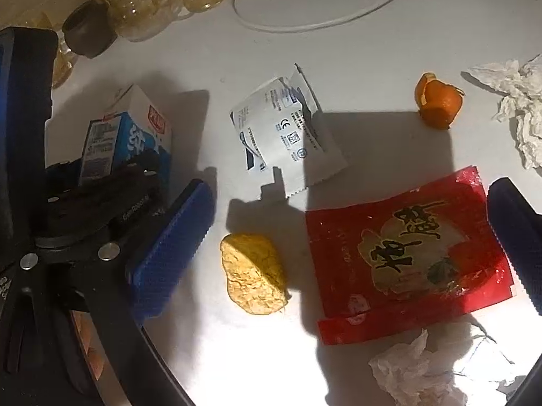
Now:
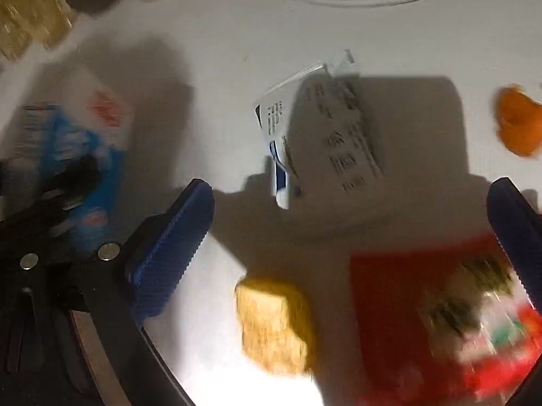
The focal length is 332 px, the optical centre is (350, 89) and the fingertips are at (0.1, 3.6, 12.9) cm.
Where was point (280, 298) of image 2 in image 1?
[254, 250]
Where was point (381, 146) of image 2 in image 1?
[322, 131]
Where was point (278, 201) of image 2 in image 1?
[249, 176]
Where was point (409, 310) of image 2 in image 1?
[353, 252]
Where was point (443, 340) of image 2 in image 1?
[384, 276]
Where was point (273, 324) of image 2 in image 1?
[251, 273]
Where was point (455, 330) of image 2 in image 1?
[394, 267]
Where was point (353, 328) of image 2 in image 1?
[312, 272]
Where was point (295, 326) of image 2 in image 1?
[267, 273]
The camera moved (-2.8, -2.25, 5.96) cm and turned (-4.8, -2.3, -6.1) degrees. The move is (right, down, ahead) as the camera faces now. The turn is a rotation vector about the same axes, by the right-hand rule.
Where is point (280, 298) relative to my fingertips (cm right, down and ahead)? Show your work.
In image 1: (254, 250)
Lens distortion: too large to triangulate
Depth by eye ≈ 12.9 cm
Right of the camera ≈ -3.2 cm
Down from the camera ≈ 9.7 cm
From the fingertips = (right, down, depth) - fingertips = (-3.2, 9.7, 12.9) - (0.1, 3.6, 12.9) = (-3.3, 6.1, 0.0) cm
If I closed now, would that point be between the fingertips? no
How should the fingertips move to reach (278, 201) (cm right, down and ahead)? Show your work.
In image 1: (249, 176)
Lens distortion: small
Without the rotation = (249, 176) rotated by (4.8, 2.3, 6.1) degrees = (258, 136)
Shift in y = 136 - 201 = -65 px
Pixels from centre = 136 - 89 = 47 px
Depth = (focal length · move down - pixels from centre · move ahead) / shift = (332 · (-2.25) - 47 · 5.96) / (-65) = (-747 - 280.12) / (-65) = -1027.12 / (-65) = 15.8 cm
Right of the camera ≈ -3.6 cm
Down from the camera ≈ 5.6 cm
From the fingertips = (right, down, depth) - fingertips = (-3.6, 5.6, 15.8) - (0.1, 3.6, 12.9) = (-3.7, 2.0, 2.9) cm
If I closed now, would that point be between the fingertips? no
